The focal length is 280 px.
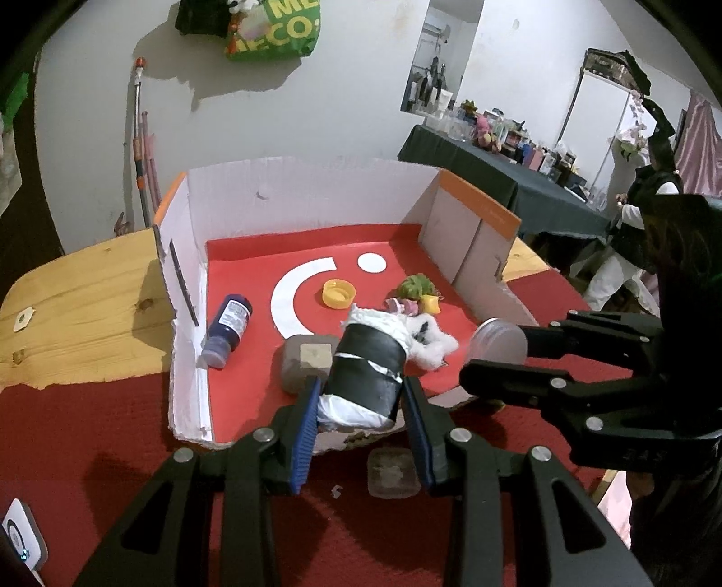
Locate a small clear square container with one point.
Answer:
[391, 472]

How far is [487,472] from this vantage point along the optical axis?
59 mm

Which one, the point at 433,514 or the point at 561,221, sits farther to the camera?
the point at 561,221

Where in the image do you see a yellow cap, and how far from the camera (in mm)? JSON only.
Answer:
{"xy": [337, 294], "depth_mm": 255}

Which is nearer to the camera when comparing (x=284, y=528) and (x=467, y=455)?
(x=467, y=455)

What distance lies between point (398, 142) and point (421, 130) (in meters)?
0.140

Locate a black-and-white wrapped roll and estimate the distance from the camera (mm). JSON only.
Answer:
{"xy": [366, 370], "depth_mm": 111}

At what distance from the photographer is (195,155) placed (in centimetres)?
84.9

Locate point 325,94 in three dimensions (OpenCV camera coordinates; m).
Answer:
(-0.146, -0.902, 0.869)

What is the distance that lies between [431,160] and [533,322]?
1095 mm

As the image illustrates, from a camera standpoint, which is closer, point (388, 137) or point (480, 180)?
point (480, 180)

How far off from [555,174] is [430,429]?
1.625 m

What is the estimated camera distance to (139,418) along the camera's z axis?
146 millimetres

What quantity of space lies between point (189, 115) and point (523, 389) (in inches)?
49.03

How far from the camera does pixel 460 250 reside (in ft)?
0.933

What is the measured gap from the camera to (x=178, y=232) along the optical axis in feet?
0.554

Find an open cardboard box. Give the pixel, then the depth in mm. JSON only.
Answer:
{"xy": [316, 194], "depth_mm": 261}

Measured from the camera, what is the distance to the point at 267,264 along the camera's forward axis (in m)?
0.274

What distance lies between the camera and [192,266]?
0.698ft

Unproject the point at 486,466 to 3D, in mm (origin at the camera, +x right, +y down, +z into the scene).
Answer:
(34, 41, 61)

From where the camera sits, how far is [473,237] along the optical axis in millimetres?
261

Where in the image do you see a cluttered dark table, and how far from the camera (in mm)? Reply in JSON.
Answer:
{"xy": [497, 172], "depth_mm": 767}

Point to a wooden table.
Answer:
(81,312)
